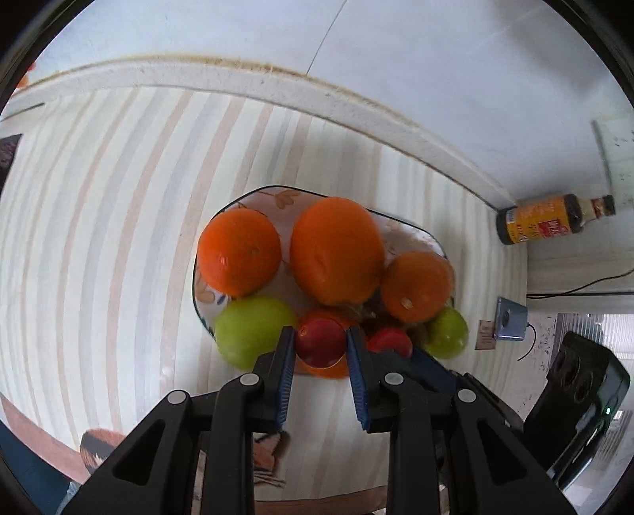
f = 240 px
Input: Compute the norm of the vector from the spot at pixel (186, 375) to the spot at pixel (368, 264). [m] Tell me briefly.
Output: About 0.188 metres apart.
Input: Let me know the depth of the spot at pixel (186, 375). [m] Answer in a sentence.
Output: I'd say 0.186 metres.
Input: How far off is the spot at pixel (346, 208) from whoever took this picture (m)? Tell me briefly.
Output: Depth: 0.168 metres.
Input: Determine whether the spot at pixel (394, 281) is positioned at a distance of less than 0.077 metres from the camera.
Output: No
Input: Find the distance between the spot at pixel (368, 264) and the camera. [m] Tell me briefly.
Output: Depth: 0.165 metres.
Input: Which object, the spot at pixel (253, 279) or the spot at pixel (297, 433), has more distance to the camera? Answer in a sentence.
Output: The spot at pixel (297, 433) is the farther one.
